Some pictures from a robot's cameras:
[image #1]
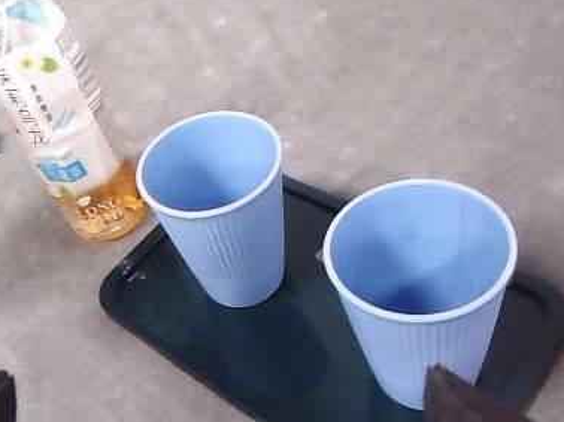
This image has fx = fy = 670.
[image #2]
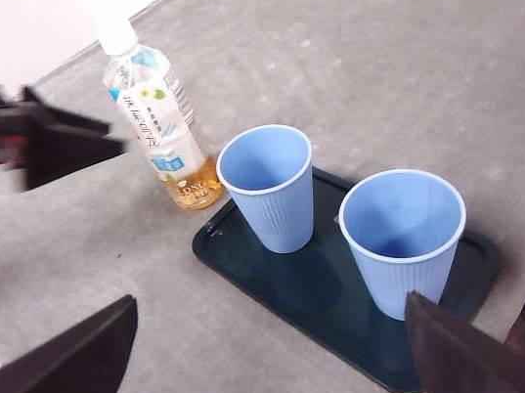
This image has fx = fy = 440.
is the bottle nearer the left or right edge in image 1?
Left
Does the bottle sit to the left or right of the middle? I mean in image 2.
Left
